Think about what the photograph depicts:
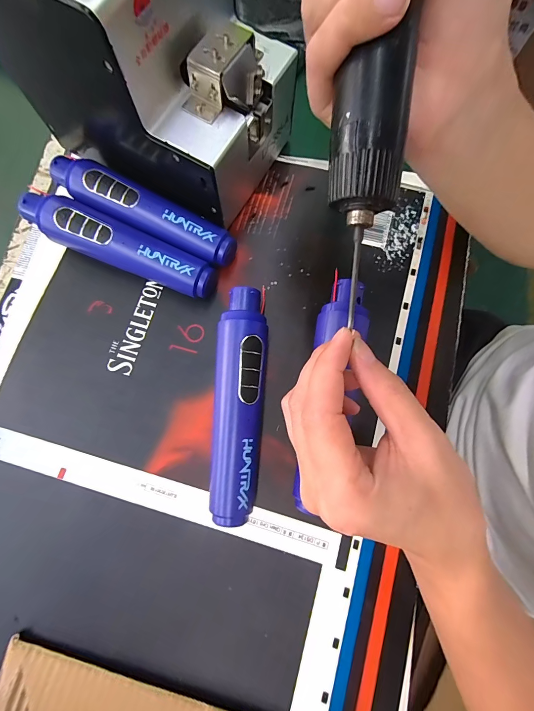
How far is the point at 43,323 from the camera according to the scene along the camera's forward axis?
274 mm

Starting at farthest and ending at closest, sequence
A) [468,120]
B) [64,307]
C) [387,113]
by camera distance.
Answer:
1. [64,307]
2. [468,120]
3. [387,113]

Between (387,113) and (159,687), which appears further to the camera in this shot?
(159,687)

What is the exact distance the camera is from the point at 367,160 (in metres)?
0.138

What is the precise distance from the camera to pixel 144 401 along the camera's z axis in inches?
10.37

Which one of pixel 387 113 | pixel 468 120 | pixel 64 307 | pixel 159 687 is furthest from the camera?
pixel 64 307

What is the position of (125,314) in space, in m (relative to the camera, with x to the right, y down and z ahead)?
(-0.126, -0.036, 0.278)

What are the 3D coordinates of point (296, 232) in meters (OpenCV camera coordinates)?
(0.028, -0.114, 0.291)

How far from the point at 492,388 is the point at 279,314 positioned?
0.879 ft

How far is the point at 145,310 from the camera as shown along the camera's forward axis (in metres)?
0.279

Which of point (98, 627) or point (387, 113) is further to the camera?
point (98, 627)

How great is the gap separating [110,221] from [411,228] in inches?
10.39

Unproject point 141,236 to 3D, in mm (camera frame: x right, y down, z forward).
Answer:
(-105, -100, 263)

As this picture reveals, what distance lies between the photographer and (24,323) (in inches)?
10.82

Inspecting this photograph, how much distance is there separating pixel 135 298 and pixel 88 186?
98 mm

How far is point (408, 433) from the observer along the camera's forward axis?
155mm

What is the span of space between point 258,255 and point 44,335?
20.1 cm

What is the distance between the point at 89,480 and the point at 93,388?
0.073m

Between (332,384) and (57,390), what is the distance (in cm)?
23.5

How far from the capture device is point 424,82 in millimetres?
149

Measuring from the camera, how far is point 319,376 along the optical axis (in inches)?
5.96

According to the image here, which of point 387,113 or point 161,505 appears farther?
point 161,505

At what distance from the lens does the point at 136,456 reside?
9.97 inches
